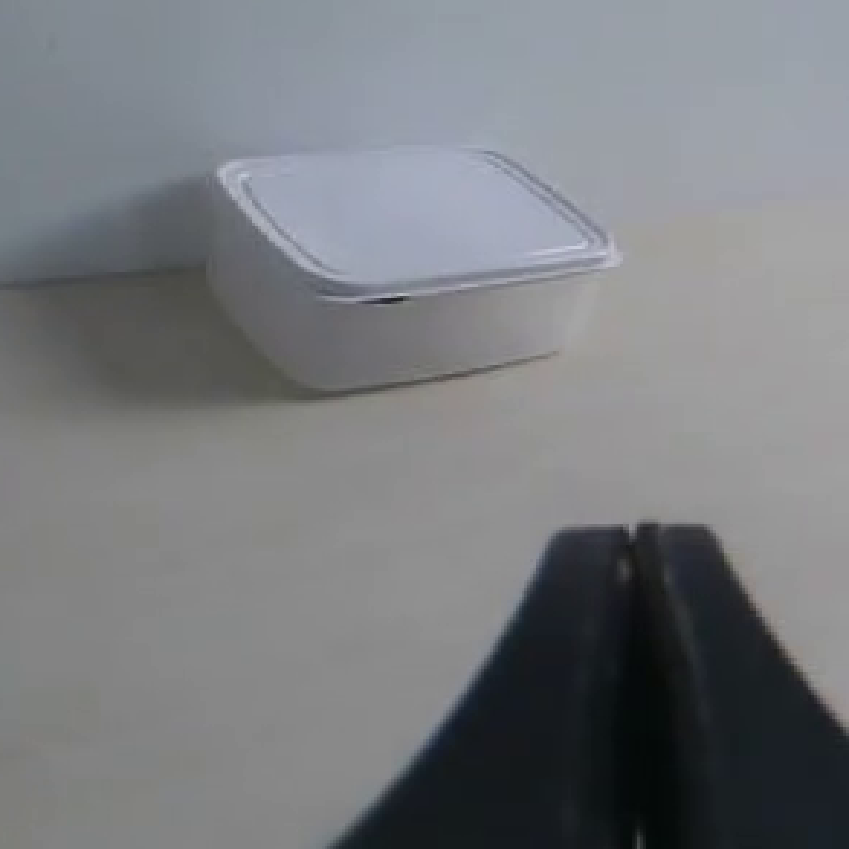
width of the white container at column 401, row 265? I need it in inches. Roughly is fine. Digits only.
8
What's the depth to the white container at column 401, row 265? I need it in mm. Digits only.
662
